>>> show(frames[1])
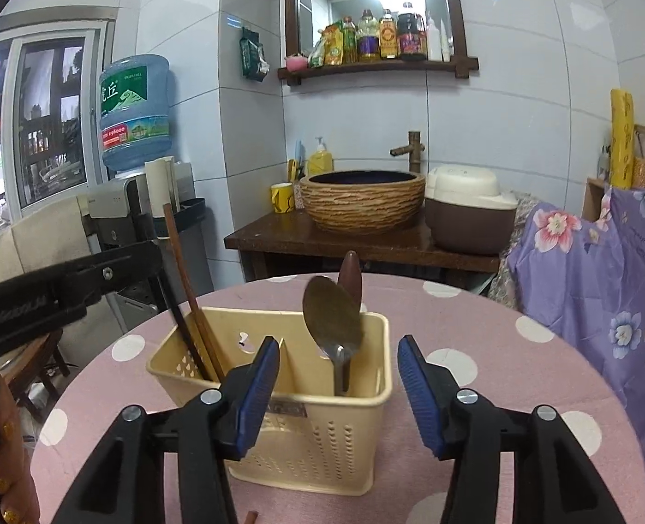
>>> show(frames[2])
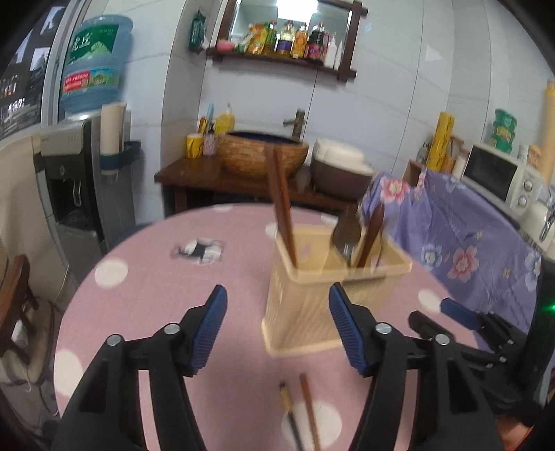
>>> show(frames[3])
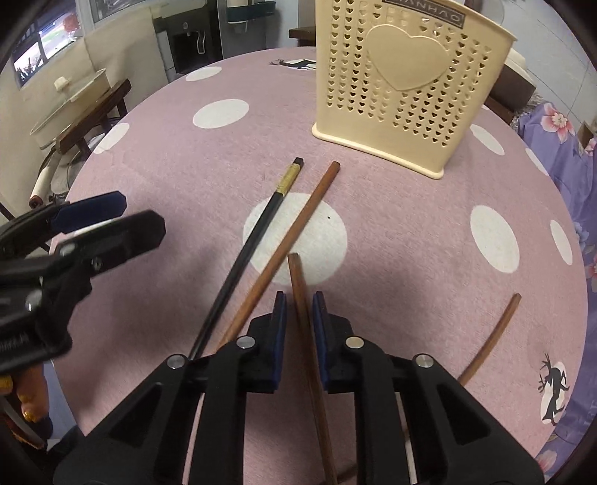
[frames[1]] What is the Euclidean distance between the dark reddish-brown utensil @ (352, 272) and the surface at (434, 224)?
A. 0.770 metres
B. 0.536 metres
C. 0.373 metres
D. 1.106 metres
B
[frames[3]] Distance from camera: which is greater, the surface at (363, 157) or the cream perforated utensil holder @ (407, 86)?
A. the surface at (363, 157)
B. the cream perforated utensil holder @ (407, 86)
A
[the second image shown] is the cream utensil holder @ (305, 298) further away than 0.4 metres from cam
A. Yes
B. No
B
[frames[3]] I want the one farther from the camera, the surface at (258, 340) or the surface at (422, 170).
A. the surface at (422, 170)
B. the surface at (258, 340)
A
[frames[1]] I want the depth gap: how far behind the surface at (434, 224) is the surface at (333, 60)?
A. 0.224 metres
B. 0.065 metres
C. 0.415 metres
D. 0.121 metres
A
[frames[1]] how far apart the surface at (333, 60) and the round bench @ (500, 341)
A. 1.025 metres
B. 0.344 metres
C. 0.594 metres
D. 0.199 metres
A
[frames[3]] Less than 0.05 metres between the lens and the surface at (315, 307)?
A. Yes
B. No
B
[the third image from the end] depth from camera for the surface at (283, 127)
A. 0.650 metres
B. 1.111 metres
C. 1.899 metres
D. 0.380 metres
B
